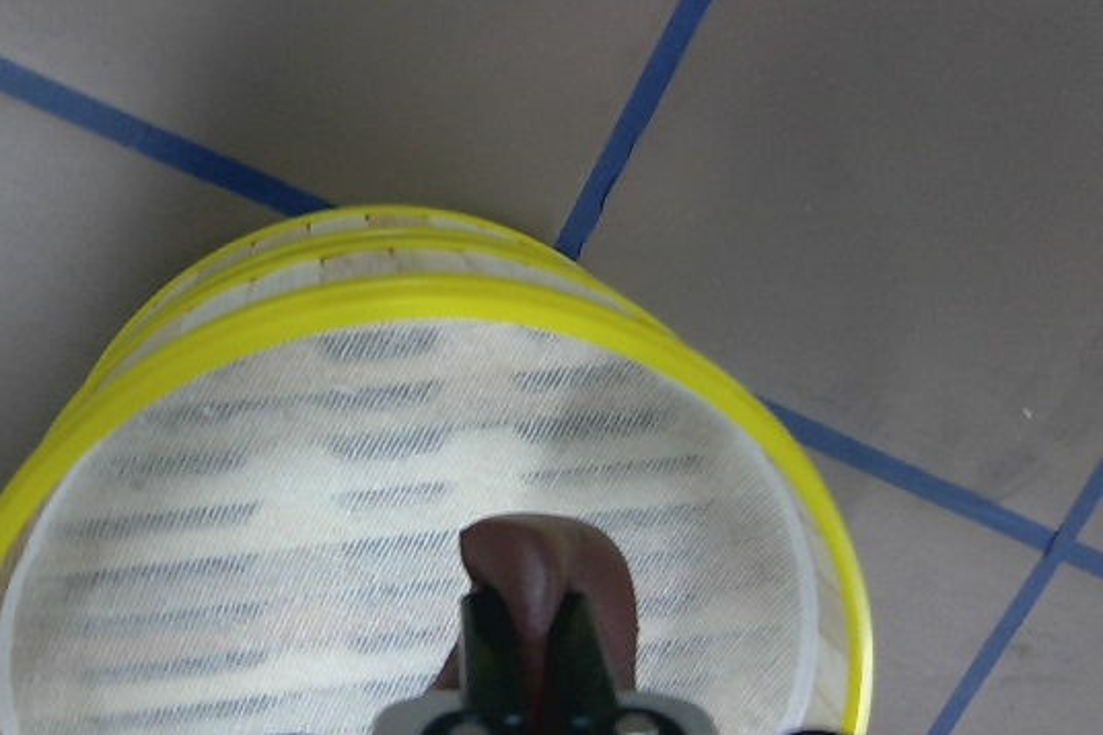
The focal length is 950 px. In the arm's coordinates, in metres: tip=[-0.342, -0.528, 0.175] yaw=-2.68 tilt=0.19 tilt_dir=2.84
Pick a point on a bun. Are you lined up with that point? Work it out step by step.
Bun: pixel (552, 585)
Where the gripper would land: (451, 456)
Offset right in the picture ≈ 0.004 m
Offset up in the picture ≈ 0.016 m (measured in the arm's xy plane; from this camera angle, the point appears below the landing spot)
Picture right, in the arm's axes = (cos(yaw), sin(yaw)) = (cos(-2.68), sin(-2.68)) = (-0.895, -0.445)
Picture up, in the arm's axes = (-sin(yaw), cos(yaw)) = (0.445, -0.895)
Move = offset right × picture right + offset up × picture up = 0.004 × (-0.895, -0.445) + 0.016 × (0.445, -0.895) = (0.004, -0.016) m
New position = tip + move = (-0.342, -0.528) + (0.004, -0.016) = (-0.338, -0.544) m
Distance to move = √(0.004² + (-0.016)²) = 0.016 m
Lined up (within 0.02 m)? 0.016 < 0.02, so yes
